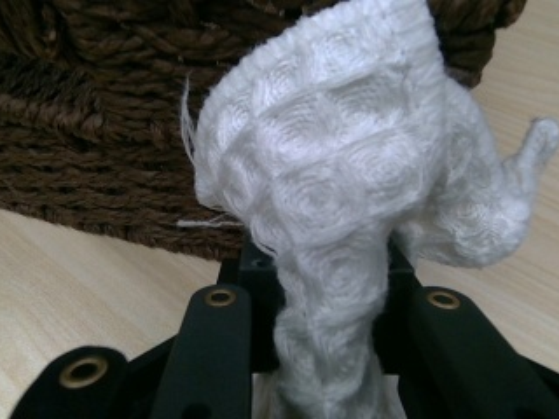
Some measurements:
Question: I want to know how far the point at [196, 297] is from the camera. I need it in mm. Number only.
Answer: 71

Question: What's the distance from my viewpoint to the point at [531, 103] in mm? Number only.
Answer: 232

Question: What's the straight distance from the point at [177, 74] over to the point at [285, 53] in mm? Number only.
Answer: 29

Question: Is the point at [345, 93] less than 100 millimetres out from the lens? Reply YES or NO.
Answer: YES.

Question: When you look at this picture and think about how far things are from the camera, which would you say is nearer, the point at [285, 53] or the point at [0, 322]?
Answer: point at [285, 53]

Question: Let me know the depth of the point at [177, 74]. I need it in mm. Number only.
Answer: 79

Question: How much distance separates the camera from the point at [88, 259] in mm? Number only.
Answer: 163

